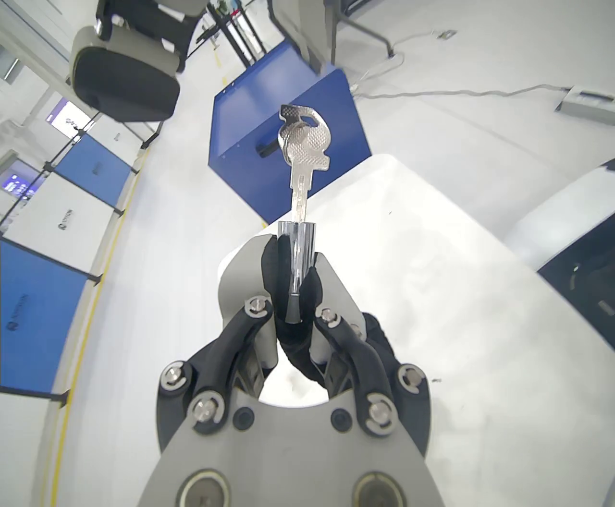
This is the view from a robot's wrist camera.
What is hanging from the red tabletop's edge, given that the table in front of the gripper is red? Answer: The tabletop is white, not red.
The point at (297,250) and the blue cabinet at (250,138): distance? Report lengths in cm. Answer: Straight line: 58 cm.
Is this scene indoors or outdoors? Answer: Indoors
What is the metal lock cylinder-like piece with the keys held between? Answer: It is held between the two fingers of the gripper.
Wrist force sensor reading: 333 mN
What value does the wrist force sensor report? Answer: The wrist force sensor reports 333 mN.
